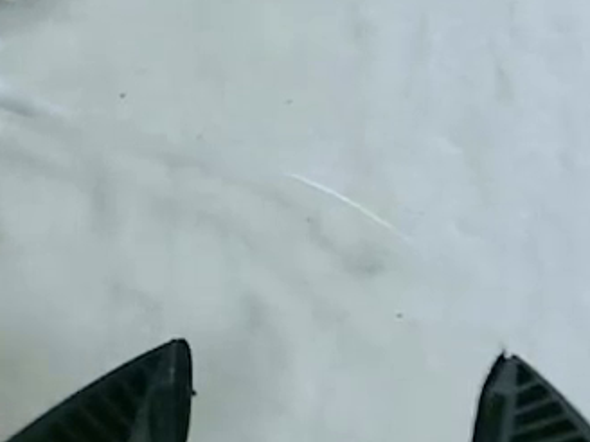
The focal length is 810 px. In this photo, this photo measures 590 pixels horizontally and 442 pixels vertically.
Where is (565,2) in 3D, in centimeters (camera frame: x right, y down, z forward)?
(7.3, -5.9, 22.7)

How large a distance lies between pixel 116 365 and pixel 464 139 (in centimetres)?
10.0

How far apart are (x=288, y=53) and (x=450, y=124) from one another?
44mm

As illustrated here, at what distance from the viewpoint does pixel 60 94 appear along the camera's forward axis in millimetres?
183

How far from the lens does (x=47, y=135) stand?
0.18 meters

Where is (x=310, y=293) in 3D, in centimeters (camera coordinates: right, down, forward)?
(0.3, 1.6, 17.6)

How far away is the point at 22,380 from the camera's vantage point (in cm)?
15.5

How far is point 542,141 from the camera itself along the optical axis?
207 mm

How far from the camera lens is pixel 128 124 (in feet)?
0.60

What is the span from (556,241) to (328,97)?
0.209ft

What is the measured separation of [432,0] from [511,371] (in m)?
0.13

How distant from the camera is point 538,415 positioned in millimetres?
110

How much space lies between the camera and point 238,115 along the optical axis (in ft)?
0.63

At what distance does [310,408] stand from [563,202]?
0.08 metres

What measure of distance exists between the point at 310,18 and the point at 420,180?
5.1 centimetres

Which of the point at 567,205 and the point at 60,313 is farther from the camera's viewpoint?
the point at 567,205

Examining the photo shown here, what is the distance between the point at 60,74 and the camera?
18.5 cm

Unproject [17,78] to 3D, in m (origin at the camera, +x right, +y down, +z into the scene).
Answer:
(-0.063, -0.033, 0.182)

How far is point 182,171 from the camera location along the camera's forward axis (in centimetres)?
18.2
